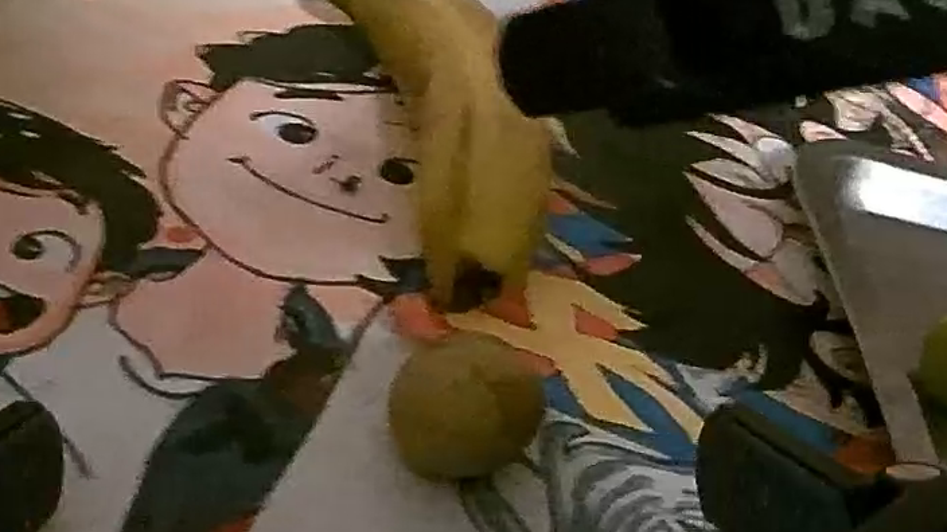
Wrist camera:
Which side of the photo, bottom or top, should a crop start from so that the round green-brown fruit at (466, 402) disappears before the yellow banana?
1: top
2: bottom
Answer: 2
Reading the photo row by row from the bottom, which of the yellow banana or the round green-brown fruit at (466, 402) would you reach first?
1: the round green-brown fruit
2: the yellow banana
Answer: 1
